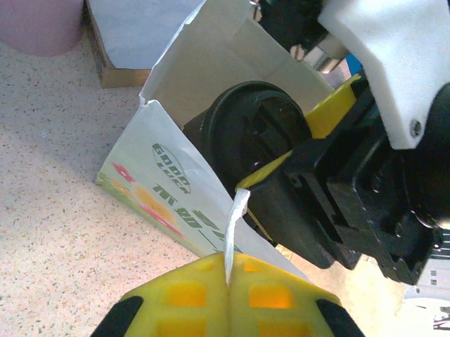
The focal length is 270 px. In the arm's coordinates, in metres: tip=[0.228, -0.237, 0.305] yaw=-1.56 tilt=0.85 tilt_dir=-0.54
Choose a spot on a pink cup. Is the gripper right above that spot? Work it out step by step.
Pink cup: at (38, 27)
Going straight down, the gripper lands at: (109, 240)
Error right in the image: about -0.101 m
Error up in the image: about 0.225 m
Image right, in the arm's axes = (cos(yaw), sin(yaw)) = (cos(-1.56), sin(-1.56)) = (0.011, -1.000)
Image up, in the arm's axes = (-sin(yaw), cos(yaw)) = (1.000, 0.011)
Move = error right * image right + error up * image up = -0.101 * (0.011, -1.000) + 0.225 * (1.000, 0.011) = (0.224, 0.103) m
New position = tip + move = (0.228, -0.237) + (0.224, 0.103) = (0.452, -0.134) m
Length of the move = sqrt(0.224^2 + 0.103^2) = 0.247 m
Lined up (within 0.02 m)? 0.247 >= 0.02, so no
